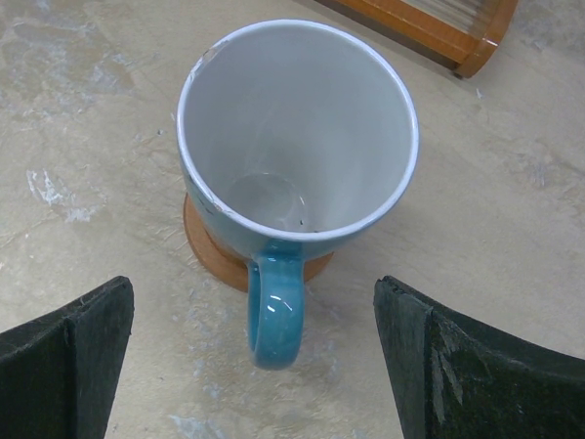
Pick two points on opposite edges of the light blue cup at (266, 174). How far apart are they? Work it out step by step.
True span ~ 6.7 cm
Endpoints: (177, 117), (358, 234)
Span in the image = sqrt((358 - 177)**2 + (234 - 117)**2) = 216 px
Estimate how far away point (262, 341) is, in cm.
14.9
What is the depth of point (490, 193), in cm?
26.8
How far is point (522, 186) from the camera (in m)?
0.272
